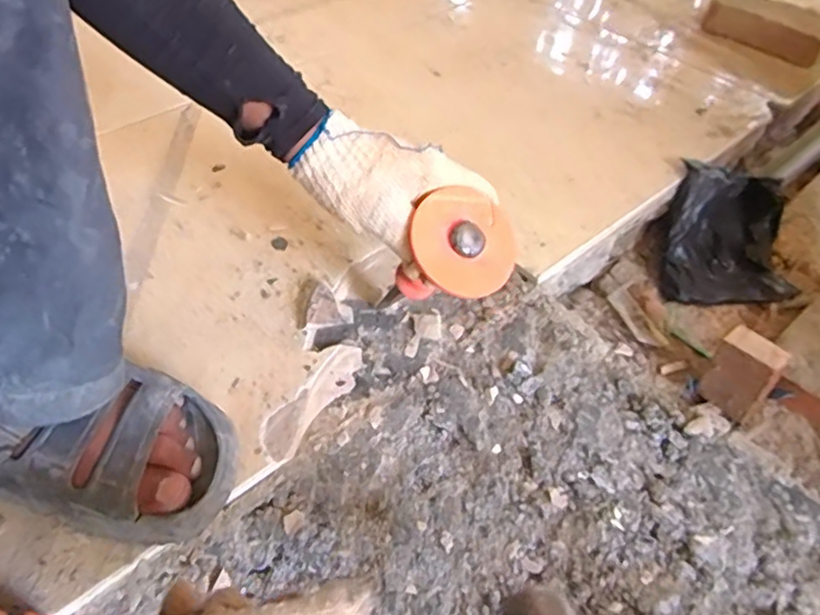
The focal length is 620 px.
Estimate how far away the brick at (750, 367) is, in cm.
57.1
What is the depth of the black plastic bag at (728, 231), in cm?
68.9
